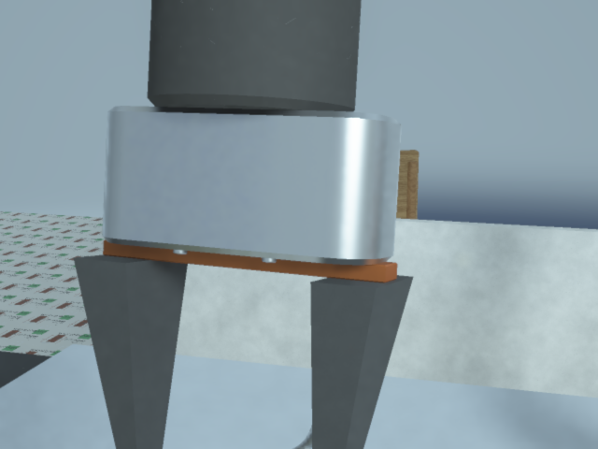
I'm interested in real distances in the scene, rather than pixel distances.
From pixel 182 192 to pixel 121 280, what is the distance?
0.130 feet

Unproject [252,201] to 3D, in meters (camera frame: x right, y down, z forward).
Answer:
(-0.015, -0.008, 0.298)

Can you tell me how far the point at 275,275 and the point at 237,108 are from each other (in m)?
1.174

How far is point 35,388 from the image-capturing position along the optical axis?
115.5 centimetres

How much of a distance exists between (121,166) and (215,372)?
3.032 feet

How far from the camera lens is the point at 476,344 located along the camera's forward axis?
4.587 feet

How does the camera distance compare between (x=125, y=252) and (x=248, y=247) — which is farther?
(x=125, y=252)

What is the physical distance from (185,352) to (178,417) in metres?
0.477

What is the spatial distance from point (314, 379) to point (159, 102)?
10.6 centimetres

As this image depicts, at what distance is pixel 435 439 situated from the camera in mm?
1011

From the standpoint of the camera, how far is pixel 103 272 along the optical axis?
1.049 feet

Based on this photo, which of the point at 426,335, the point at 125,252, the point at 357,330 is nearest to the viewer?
the point at 357,330

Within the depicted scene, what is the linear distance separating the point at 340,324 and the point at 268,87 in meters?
0.078

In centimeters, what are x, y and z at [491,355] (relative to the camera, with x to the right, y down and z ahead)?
(29.8, 20.3, 139.5)

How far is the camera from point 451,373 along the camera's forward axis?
1.418 m

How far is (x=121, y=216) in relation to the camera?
12.49 inches

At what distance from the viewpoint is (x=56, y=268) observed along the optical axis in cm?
465.4

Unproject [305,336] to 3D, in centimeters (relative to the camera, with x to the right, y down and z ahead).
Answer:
(1.0, 18.3, 147.4)

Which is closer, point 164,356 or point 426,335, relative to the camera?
point 164,356

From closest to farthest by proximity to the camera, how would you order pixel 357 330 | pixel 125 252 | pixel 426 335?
pixel 357 330 → pixel 125 252 → pixel 426 335

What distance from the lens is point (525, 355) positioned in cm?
138.0

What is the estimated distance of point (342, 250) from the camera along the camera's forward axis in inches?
11.34

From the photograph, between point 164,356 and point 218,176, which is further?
point 164,356
